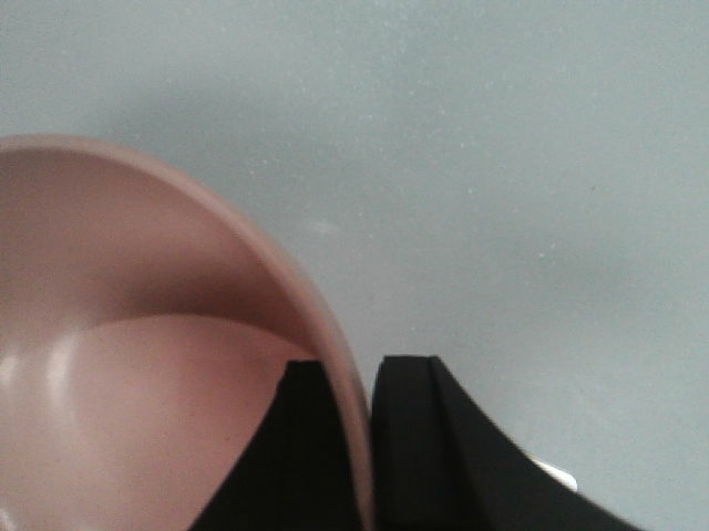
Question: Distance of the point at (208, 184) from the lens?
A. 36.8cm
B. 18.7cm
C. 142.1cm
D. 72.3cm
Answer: B

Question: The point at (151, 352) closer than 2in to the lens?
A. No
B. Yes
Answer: A

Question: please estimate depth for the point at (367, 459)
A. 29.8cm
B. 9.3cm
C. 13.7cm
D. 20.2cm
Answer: B

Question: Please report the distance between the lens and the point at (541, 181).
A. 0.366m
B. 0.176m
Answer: B

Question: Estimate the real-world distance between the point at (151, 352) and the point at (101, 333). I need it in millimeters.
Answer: 15mm.

